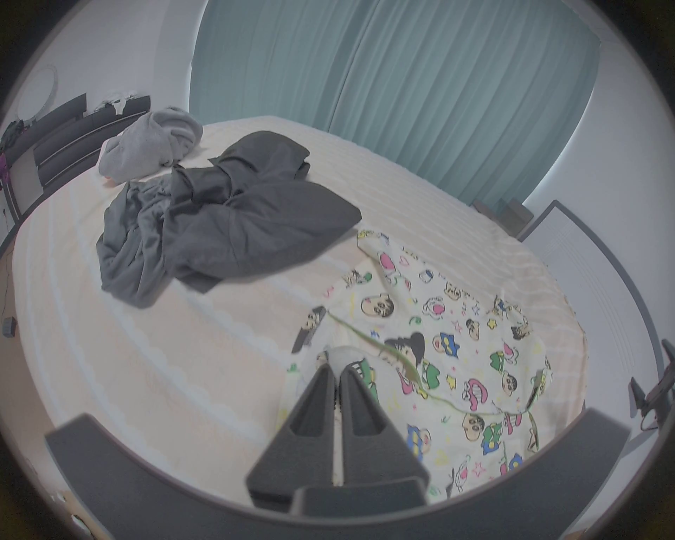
Looking at this photo, what's the depth of pixel (321, 302)? Depth: 227 mm.
What's the camera depth reading for pixel (260, 173)? Looks like 276 mm.
Distance of pixel (208, 128) from the lens? The camera is 556 mm from pixel (208, 128).
How far is pixel (291, 326) from pixel (392, 126)? About 1481 mm apart.
Is pixel (338, 171) in front of pixel (392, 126), as seen from the camera? yes
Order pixel (291, 326) and pixel (324, 189) by distance to the camera: which is closest? Pixel (291, 326) is the nearer one.
